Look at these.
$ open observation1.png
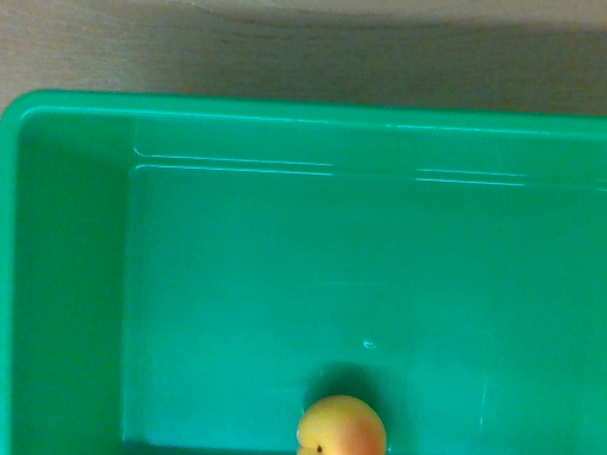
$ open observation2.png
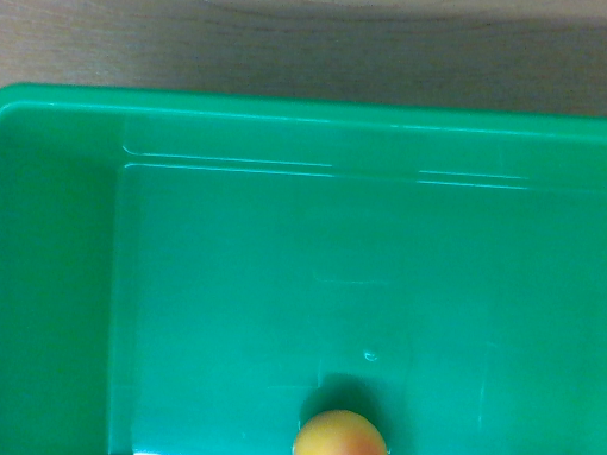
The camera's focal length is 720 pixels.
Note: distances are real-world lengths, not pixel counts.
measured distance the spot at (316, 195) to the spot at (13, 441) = 224 millimetres.
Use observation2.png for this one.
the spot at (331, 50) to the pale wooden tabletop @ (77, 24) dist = 163 millimetres.
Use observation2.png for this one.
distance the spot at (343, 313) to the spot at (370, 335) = 23 millimetres.
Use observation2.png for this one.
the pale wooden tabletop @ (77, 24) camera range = 475 millimetres.
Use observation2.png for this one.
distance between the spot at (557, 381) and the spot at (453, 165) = 161 millimetres.
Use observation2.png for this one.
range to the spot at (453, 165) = 430 millimetres.
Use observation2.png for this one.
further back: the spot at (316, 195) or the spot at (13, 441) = The spot at (316, 195).
